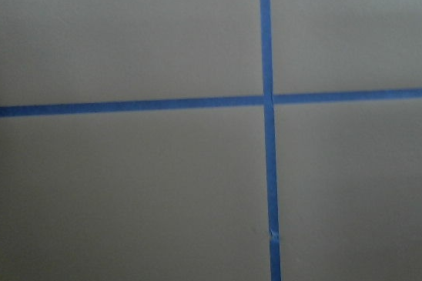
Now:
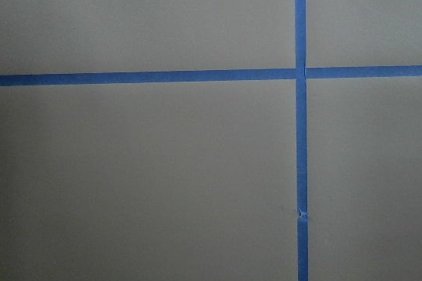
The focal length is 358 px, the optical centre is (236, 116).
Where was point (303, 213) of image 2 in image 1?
[274, 234]
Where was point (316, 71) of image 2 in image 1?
[282, 98]
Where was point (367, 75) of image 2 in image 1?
[331, 100]
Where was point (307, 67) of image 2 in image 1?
[274, 94]
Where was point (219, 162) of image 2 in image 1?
[193, 186]
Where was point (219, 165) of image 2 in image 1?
[192, 189]
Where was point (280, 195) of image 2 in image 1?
[252, 217]
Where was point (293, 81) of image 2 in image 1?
[262, 107]
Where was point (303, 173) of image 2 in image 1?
[274, 195]
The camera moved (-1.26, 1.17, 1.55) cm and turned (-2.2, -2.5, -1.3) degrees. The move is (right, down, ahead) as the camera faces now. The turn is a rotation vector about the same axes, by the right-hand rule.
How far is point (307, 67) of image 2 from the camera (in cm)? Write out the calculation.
Same point in image 1: (274, 94)
Lens distortion: small
Corrected for the turn = (274, 94) rotated by (2.2, 2.5, 1.3) degrees = (291, 81)
Parallax in x = 291 - 307 = -16 px
Pixels from centre = 291 - 236 = 55 px
Depth = (focal length · move right - pixels from centre · move ahead) / parallax = (358 · (-1.26) - 55 · 1.55) / (-16) = (-451.08 - 85.25) / (-16) = -536.33 / (-16) = 33.5 cm
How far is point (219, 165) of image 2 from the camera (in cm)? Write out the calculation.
Same point in image 1: (192, 189)
Lens distortion: small
Corrected for the turn = (192, 189) rotated by (2.2, 2.5, 1.3) degrees = (207, 174)
Parallax in x = 207 - 219 = -12 px
Pixels from centre = 207 - 236 = -29 px
Depth = (focal length · move right - pixels from centre · move ahead) / parallax = (358 · (-1.26) - (-29) · 1.55) / (-12) = (-451.08 - (-44.95)) / (-12) = -406.13 / (-12) = 33.8 cm
